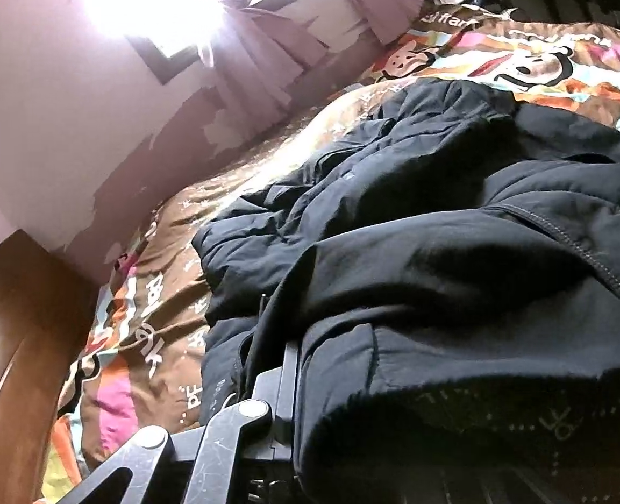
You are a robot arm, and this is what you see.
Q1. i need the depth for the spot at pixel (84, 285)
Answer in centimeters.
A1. 117.7 centimeters

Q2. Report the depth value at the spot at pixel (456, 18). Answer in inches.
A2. 39.1 inches

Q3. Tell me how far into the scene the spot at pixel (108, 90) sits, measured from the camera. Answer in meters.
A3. 1.007 meters

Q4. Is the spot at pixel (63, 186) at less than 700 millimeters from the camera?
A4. No

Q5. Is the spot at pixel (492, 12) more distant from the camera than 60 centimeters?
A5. Yes

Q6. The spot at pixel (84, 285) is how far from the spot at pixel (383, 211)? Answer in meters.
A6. 1.371 meters

